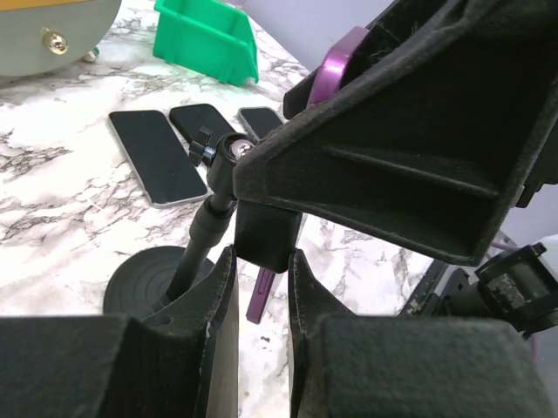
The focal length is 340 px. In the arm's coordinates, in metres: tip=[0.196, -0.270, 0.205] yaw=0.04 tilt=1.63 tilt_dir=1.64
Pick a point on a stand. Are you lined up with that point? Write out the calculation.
Stand: pixel (155, 276)
Spot straight below the gripper: (266, 256)
Gap right in the picture ≈ -0.035 m
Gap up in the picture ≈ 0.081 m, after correcting for the viewing angle (in raw pixels, the point is below the landing spot)
Picture right, in the arm's axes = (cos(yaw), sin(yaw)) = (cos(0.04), sin(0.04)) = (0.999, 0.040)
Picture up, in the arm's axes = (-sin(yaw), cos(yaw)) = (-0.040, 0.999)
Move = gap right · picture right + gap up · picture up = -0.035 · (0.999, 0.040) + 0.081 · (-0.040, 0.999) = (-0.038, 0.080) m
Target = tip + move = (0.196, -0.270) + (-0.038, 0.080) = (0.158, -0.190) m
Length of the move = √((-0.038)² + 0.080²) = 0.089 m
Lined up (within 0.02 m)? 0.089 ≥ 0.02, so no
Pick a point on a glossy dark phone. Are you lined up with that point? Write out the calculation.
Glossy dark phone: pixel (258, 121)
Spot straight below the gripper: (266, 256)
Gap right in the picture ≈ 0.047 m, after correcting for the viewing angle (in raw pixels, the point is left of the landing spot)
Gap up in the picture ≈ 0.386 m
Picture right, in the arm's axes = (cos(yaw), sin(yaw)) = (cos(0.04), sin(0.04)) = (0.999, 0.040)
Picture up, in the arm's axes = (-sin(yaw), cos(yaw)) = (-0.040, 0.999)
Move = gap right · picture right + gap up · picture up = 0.047 · (0.999, 0.040) + 0.386 · (-0.040, 0.999) = (0.032, 0.387) m
Target = tip + move = (0.196, -0.270) + (0.032, 0.387) = (0.228, 0.117) m
Length of the move = √(0.032² + 0.387²) = 0.388 m
Lined up (within 0.02 m)? 0.388 ≥ 0.02, so no
